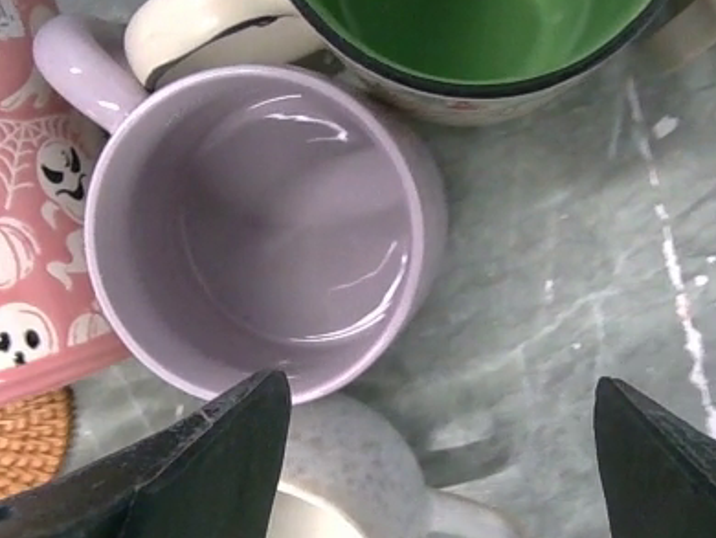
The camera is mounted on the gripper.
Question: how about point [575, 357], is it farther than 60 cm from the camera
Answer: No.

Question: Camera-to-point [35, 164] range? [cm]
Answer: Approximately 22 cm.

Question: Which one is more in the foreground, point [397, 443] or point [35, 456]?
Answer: Point [397, 443].

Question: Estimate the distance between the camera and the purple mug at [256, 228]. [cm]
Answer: Approximately 28 cm.

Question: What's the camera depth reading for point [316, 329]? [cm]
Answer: Approximately 28 cm.

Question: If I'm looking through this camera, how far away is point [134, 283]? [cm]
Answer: Approximately 21 cm.

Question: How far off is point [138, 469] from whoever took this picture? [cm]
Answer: Approximately 9 cm.

